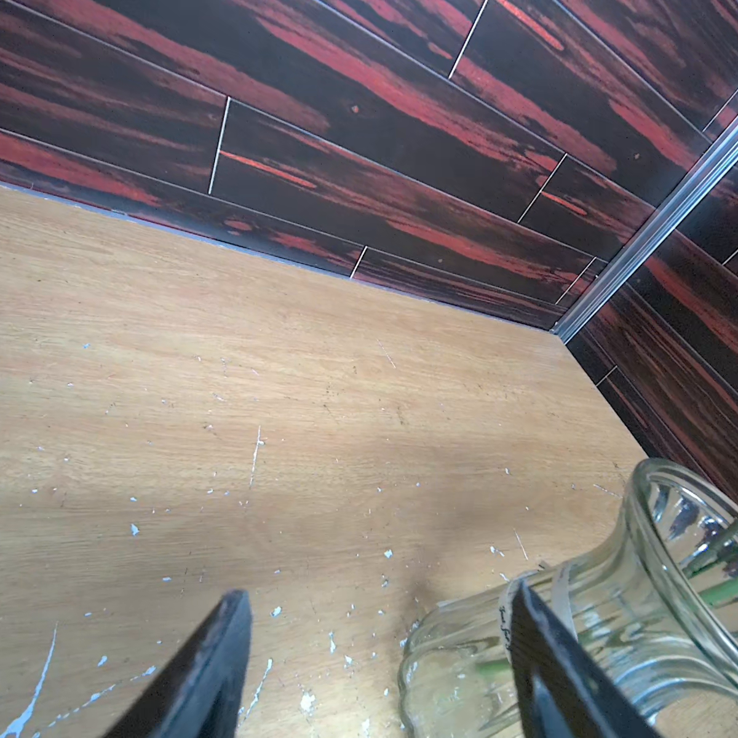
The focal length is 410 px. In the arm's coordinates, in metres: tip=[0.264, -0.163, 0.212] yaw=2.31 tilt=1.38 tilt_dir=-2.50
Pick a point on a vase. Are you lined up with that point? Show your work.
Vase: at (662, 641)
Spot straight below the gripper: below the picture
Offset right in the picture ≈ 0.127 m
Offset up in the picture ≈ 0.018 m
Picture right, in the arm's axes = (cos(yaw), sin(yaw)) = (cos(2.31), sin(2.31)) = (-0.674, 0.739)
Picture up, in the arm's axes = (-sin(yaw), cos(yaw)) = (-0.739, -0.674)
Move = offset right × picture right + offset up × picture up = 0.127 × (-0.674, 0.739) + 0.018 × (-0.739, -0.674) = (-0.099, 0.082) m
Goal = tip + move = (0.264, -0.163) + (-0.099, 0.082) = (0.165, -0.081) m
Distance to move = √((-0.099)² + 0.082²) = 0.129 m
Lined up (within 0.02 m)? 0.129 ≥ 0.02, so no
